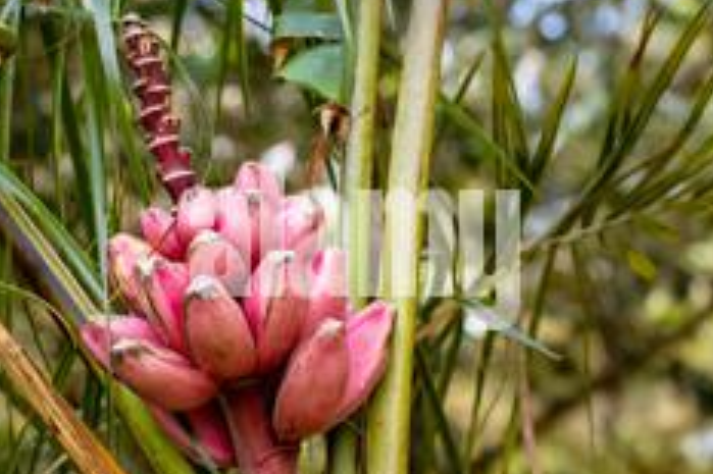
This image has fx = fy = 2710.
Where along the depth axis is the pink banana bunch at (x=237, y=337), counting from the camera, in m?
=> 1.44 m
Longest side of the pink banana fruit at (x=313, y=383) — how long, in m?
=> 0.07 m
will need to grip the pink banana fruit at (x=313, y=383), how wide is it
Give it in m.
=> 0.03 m
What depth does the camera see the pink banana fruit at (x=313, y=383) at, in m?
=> 1.44 m
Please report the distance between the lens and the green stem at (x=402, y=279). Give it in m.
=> 1.50 m
